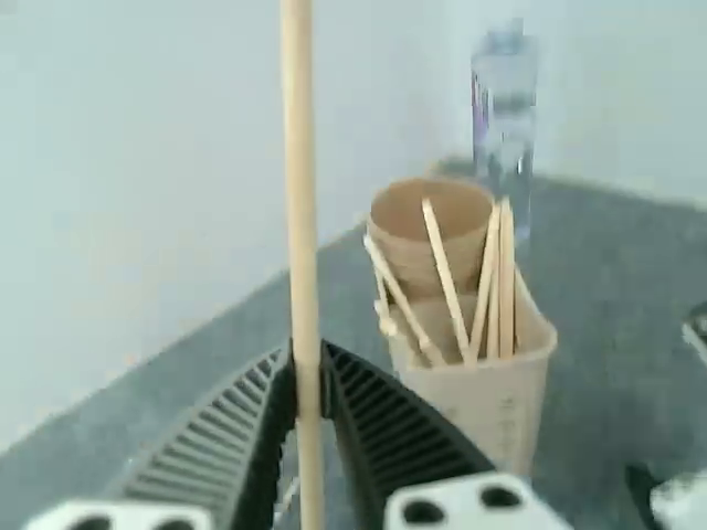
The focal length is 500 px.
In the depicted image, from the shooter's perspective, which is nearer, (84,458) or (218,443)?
(218,443)

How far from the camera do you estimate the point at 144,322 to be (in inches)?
19.81

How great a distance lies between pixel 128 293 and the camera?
48.2cm

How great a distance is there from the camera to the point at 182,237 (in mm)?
501

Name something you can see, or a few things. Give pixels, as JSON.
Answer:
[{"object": "clear bottle", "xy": [503, 112]}]

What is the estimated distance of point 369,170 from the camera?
65.8 cm

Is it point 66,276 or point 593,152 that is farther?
point 593,152

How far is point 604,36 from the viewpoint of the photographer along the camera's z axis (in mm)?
572

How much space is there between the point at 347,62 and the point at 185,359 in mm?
360

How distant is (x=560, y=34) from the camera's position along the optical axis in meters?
0.604

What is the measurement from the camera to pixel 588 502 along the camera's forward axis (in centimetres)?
33.3

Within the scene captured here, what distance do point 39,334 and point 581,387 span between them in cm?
45.9

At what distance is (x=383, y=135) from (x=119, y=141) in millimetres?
338

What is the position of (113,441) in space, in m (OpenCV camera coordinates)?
(-0.184, 0.147, 0.404)

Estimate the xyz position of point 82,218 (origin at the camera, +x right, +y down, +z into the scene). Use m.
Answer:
(-0.223, -0.034, 0.431)

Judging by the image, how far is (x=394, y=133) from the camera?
2.190 ft

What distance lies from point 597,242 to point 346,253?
28.1 cm

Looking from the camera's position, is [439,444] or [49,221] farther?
[49,221]
